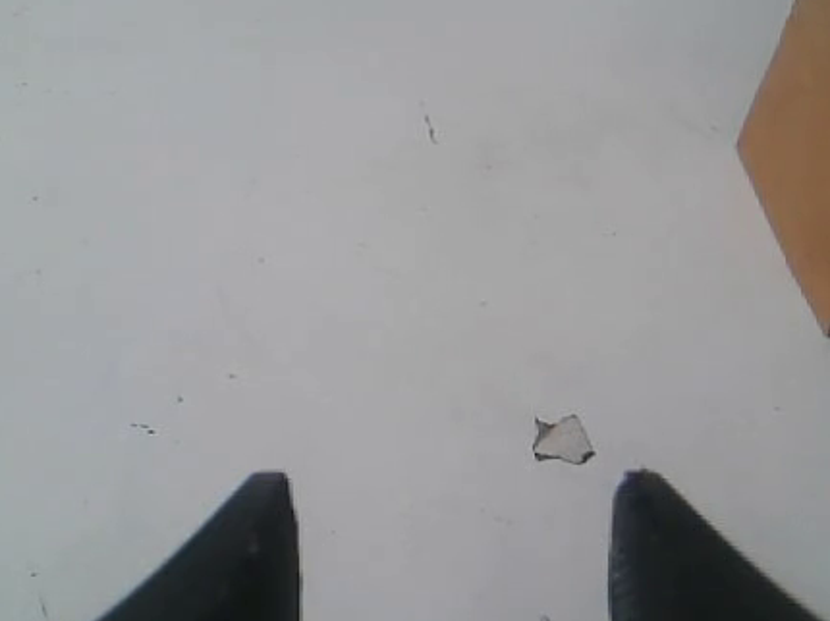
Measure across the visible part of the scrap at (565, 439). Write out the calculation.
Physical size: about 2.0 cm
Edges: (535, 439), (589, 439)
Apparent size = 589 - 535 = 54 px
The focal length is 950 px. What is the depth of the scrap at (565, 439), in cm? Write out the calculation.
Depth = focal length * physical size / apparent size = 950 * 2.0 / 54 = 35.2 cm
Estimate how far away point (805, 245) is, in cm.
41.4
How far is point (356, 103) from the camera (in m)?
0.529
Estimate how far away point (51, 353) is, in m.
0.366
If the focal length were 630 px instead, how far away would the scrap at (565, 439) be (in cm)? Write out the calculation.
Depth = focal length * physical size / apparent size = 630 * 2.0 / 54 = 23.3 cm
